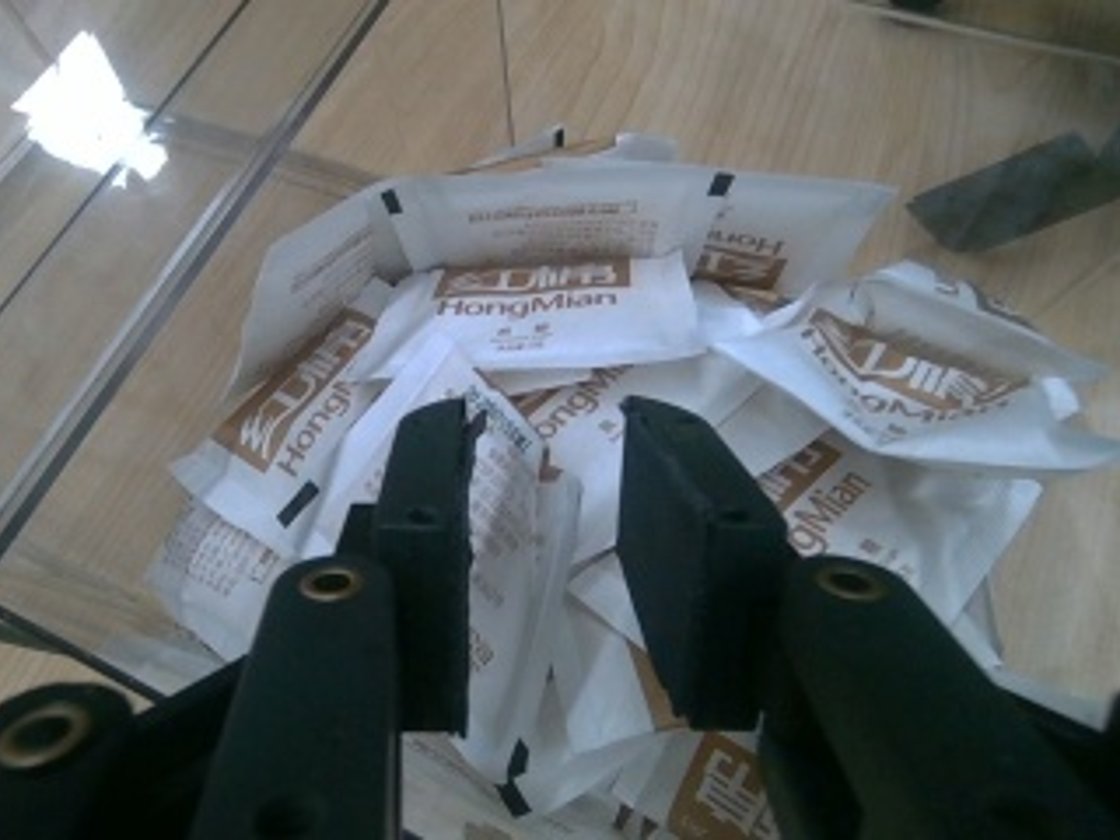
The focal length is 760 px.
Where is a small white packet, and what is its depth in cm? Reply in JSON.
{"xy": [596, 313], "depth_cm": 15.1}
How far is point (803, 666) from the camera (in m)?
0.063
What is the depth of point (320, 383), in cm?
16.1
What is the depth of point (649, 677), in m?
0.120
